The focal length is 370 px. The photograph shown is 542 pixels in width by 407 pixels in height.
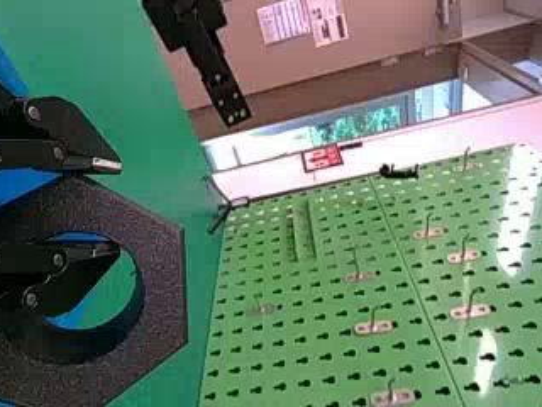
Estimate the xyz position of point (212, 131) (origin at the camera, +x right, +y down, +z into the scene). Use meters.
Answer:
(-0.428, -0.525, 2.675)

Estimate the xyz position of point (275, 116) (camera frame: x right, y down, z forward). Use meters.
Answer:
(0.029, -0.625, 2.633)

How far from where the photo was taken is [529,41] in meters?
2.31

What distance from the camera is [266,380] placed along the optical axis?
29.39 inches

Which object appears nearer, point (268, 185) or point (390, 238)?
point (390, 238)

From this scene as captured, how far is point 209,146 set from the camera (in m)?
2.76

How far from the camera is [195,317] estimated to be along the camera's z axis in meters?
0.83

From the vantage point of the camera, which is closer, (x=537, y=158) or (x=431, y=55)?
(x=537, y=158)

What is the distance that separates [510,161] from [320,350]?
818 millimetres

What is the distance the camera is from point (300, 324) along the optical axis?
2.742ft

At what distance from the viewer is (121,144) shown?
27.71 inches

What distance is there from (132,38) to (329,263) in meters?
0.75

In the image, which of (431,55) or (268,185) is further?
(431,55)

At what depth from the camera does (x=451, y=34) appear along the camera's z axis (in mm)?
2327

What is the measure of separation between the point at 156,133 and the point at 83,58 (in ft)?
0.87

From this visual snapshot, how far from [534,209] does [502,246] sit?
0.535 ft

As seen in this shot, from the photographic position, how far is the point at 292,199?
123.2cm

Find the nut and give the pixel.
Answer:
[161,280]
